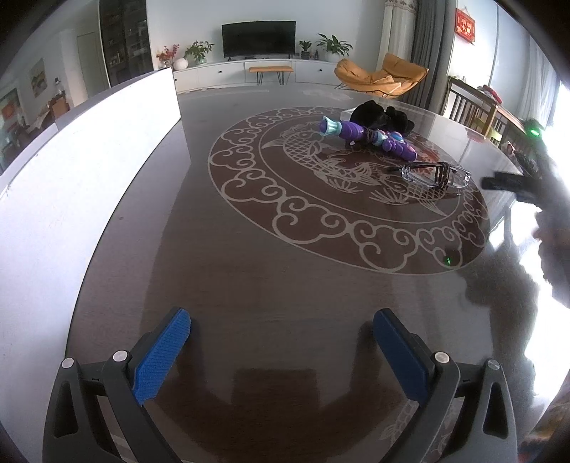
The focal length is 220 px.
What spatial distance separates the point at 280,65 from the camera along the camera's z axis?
1.957 meters

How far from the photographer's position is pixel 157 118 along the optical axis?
227 mm

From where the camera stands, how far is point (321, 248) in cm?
14.4

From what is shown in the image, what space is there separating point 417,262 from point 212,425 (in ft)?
0.543

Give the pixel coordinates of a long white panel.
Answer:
[82,160]

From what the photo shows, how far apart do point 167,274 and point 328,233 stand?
0.373 feet

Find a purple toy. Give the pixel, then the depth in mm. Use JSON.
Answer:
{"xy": [369, 138], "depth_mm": 215}

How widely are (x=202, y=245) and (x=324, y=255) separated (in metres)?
0.082

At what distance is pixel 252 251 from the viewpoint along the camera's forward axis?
14.2 centimetres

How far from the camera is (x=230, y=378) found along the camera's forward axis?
0.312 feet

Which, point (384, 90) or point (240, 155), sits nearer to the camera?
point (240, 155)

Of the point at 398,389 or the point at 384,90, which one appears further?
the point at 384,90

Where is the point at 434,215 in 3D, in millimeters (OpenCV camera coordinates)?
(145, -29, 168)

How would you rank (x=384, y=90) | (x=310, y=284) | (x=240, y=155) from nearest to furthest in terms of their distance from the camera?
(x=310, y=284) → (x=240, y=155) → (x=384, y=90)

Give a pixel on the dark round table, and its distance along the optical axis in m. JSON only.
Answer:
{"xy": [249, 271], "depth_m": 0.133}

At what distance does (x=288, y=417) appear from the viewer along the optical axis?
0.083 metres

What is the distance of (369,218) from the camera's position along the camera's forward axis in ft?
0.529

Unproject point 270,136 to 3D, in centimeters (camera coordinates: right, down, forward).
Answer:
(-1.1, -13.3, 24.3)

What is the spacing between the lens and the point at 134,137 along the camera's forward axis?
7.25 inches

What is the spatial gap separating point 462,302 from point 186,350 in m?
0.186
